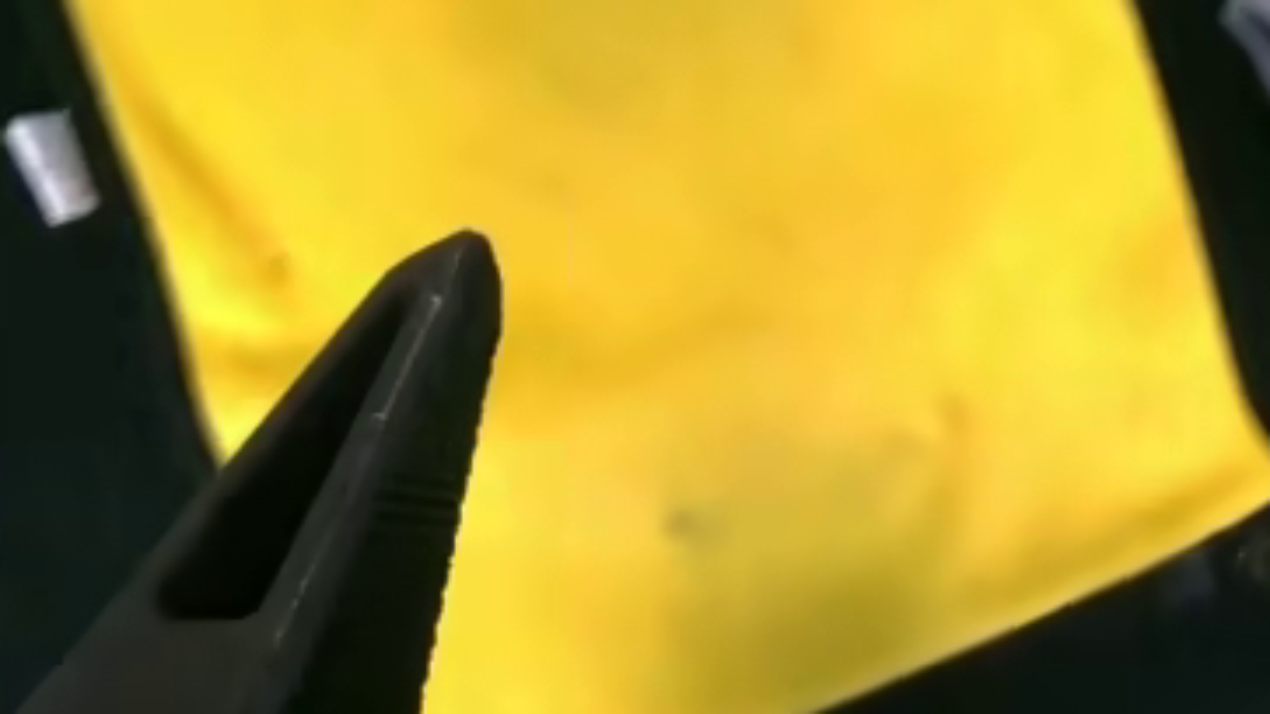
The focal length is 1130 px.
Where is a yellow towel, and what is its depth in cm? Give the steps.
Position in the image: (687, 225)
Edge pixels: (186, 356), (1141, 35)
Apparent span = sqrt((1141 - 186)**2 + (356 - 35)**2) = 1008 px
Real span ~ 27.9 cm
Depth = focal length * real span / apparent span = 1130 * 27.9 / 1008 = 31.3 cm
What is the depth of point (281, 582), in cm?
8.3
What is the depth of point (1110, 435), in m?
0.33
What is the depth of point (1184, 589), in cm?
34.6
